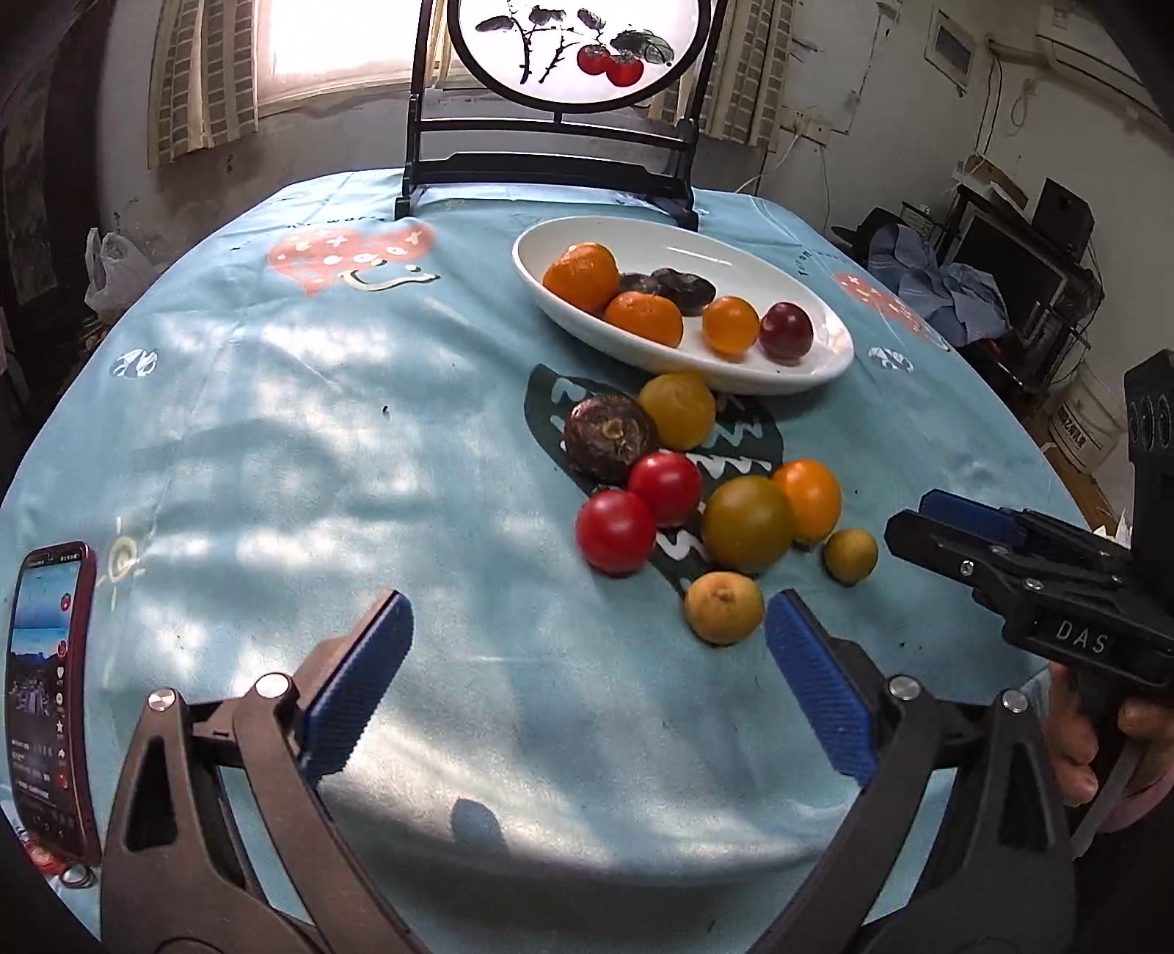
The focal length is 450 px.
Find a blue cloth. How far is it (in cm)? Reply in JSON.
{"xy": [283, 442], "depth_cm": 18.4}
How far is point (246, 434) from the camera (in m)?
0.182
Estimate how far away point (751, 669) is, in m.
0.147
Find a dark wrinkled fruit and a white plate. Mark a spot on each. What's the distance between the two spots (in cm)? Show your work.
Dark wrinkled fruit: pixel (609, 432), depth ≈ 19.7 cm
White plate: pixel (642, 246), depth ≈ 37.8 cm
Offset across the image ≈ 19.0 cm
Depth offset = 37.8 − 19.7 = 18.1 cm
Straight-line distance = √(offset across the image² + depth offset²) = √(19.0² + 18.1²) = 26.2 cm
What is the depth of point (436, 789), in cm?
10.4
